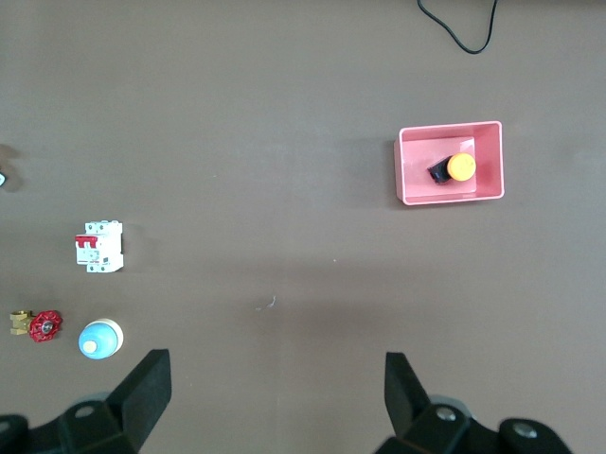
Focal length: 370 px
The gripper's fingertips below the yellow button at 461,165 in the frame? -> Yes
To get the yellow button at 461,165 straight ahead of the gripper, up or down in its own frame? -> Up
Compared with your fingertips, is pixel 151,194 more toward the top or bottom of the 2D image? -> Top
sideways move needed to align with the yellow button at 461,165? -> Right: 22.9 cm
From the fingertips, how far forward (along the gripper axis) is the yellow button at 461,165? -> 35.1 cm
